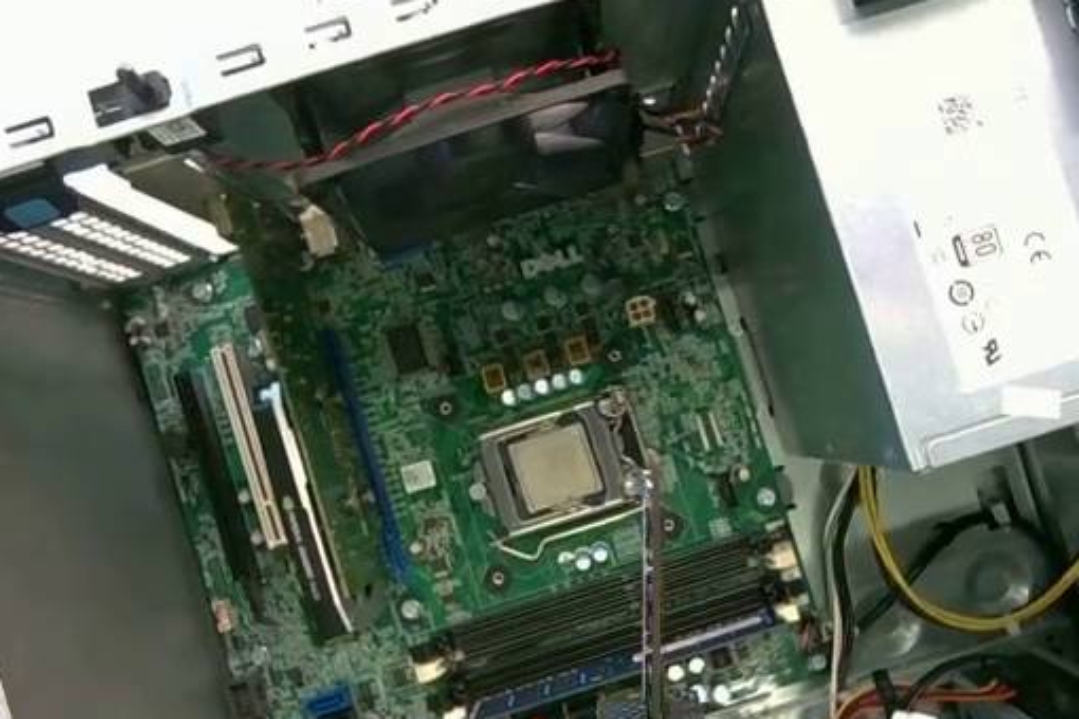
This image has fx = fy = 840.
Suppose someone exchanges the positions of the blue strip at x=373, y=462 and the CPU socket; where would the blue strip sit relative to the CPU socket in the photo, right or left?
right
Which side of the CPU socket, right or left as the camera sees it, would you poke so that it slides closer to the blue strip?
right
